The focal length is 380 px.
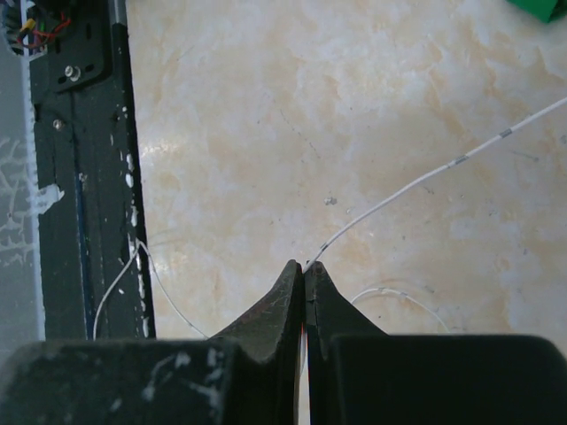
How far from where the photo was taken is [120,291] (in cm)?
33.7

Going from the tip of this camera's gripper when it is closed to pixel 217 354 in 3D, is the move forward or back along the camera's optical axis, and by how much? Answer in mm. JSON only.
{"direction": "back", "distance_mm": 115}

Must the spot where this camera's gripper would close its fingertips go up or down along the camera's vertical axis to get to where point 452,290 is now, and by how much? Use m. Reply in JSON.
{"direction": "down", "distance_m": 0.026}

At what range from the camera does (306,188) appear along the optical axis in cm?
26.9

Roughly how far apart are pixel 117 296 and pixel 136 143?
0.435 feet

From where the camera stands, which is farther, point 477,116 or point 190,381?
point 477,116

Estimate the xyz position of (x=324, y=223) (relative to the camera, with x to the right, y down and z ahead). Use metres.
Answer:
(0.029, 0.008, 0.262)

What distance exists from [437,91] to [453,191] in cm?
6.4

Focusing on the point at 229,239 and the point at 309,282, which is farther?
the point at 229,239

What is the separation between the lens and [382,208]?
0.802 ft

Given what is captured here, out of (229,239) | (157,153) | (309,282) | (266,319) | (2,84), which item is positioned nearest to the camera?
(266,319)

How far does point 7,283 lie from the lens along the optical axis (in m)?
0.40

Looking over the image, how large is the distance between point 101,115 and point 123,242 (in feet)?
0.39

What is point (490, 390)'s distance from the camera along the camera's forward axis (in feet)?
0.10

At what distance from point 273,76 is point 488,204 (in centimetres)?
17.6

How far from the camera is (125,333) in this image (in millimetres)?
332

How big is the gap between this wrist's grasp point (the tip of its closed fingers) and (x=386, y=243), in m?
0.11

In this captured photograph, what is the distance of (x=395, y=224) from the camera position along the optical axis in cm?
24.0

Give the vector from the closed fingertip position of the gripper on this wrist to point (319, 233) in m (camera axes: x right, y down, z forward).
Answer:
(0.016, -0.007, 0.114)

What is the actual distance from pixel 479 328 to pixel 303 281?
0.15 metres

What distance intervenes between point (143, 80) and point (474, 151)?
0.28 m

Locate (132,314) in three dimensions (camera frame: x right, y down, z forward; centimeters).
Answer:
(-12.5, 8.6, 33.0)

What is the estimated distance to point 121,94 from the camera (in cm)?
35.3

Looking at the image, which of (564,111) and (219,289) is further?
(219,289)

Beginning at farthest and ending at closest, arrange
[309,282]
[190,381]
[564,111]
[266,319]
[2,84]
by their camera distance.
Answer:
[2,84], [564,111], [309,282], [266,319], [190,381]

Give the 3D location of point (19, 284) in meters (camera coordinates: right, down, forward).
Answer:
(-0.253, 0.070, 0.389)

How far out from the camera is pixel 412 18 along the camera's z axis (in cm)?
24.3
